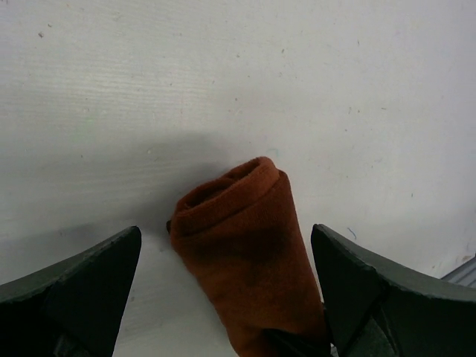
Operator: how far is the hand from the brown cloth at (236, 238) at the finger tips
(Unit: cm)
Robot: 1.9 centimetres
